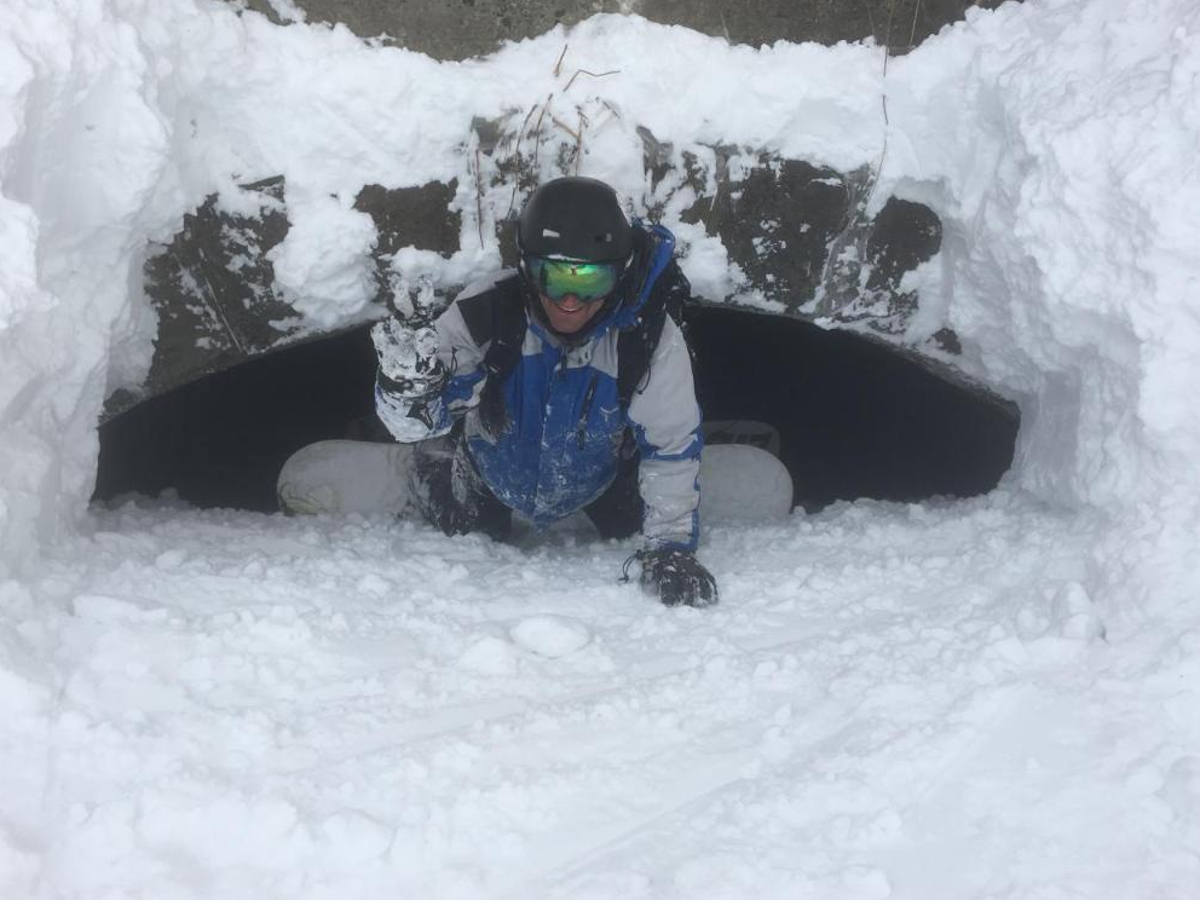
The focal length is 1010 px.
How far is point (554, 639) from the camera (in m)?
3.041
